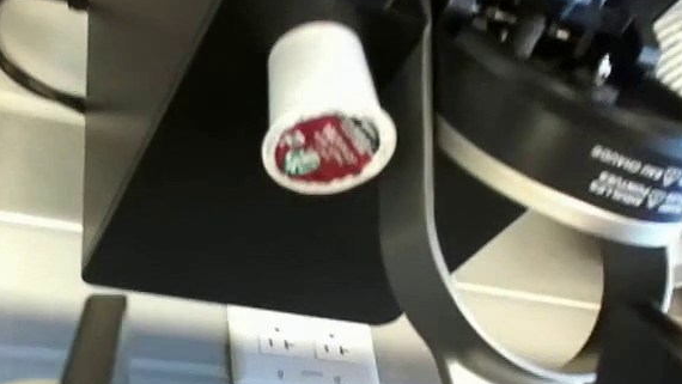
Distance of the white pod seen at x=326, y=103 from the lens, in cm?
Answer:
29.7 cm
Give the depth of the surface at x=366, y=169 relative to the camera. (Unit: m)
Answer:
0.320 m
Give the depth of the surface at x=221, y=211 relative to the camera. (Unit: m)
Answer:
0.415 m
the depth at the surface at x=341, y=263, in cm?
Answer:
46.0 cm
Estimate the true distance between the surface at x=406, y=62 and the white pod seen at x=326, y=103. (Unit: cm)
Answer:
7.2 cm
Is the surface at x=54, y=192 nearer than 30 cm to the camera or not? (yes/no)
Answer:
no
